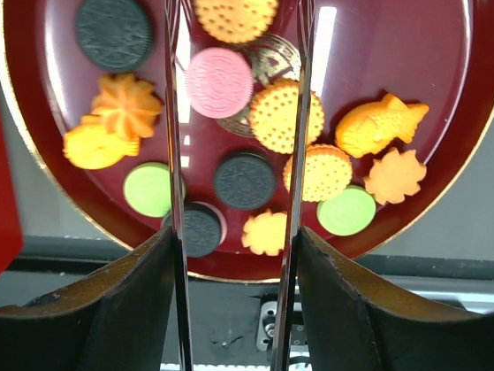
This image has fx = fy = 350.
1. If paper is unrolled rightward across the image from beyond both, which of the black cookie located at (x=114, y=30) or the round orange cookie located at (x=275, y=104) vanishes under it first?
The black cookie
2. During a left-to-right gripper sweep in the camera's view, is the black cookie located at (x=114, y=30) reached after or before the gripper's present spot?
Before
